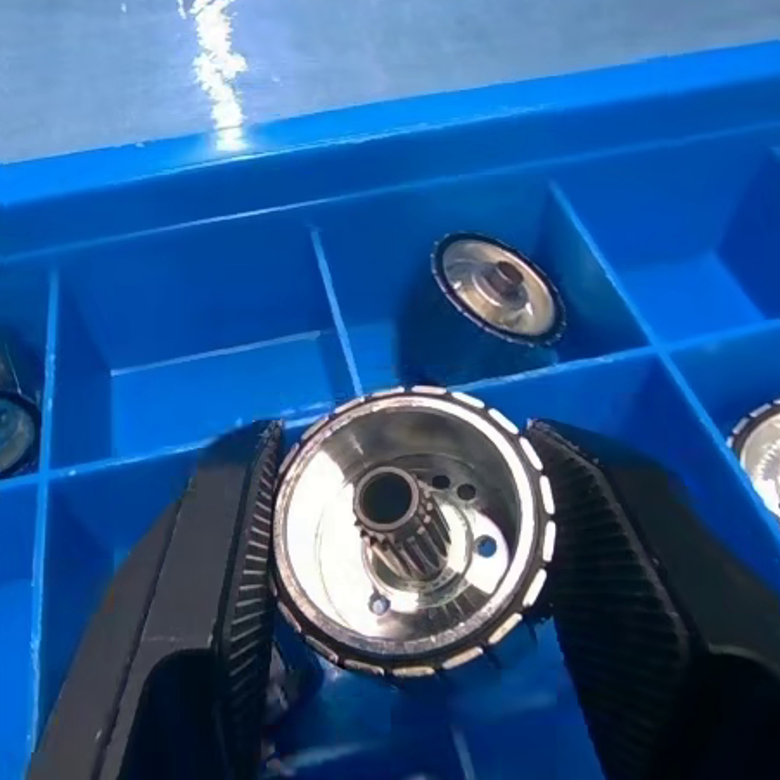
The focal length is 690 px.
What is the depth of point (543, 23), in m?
0.292
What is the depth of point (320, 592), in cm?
8.3
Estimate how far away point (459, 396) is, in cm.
9.1
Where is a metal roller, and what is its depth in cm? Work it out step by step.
Location: (486, 313)
Edge pixels: (407, 309), (562, 309)
Apparent size = 562 - 407 = 155 px
Actual size ≈ 3.6 cm
Depth = focal length · actual size / apparent size = 690 · 3.6 / 155 = 16.0 cm
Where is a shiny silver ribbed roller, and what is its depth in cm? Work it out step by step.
Location: (414, 528)
Edge pixels: (414, 388), (414, 678)
Apparent size = 678 - 388 = 290 px
Actual size ≈ 3.6 cm
Depth = focal length · actual size / apparent size = 690 · 3.6 / 290 = 8.6 cm
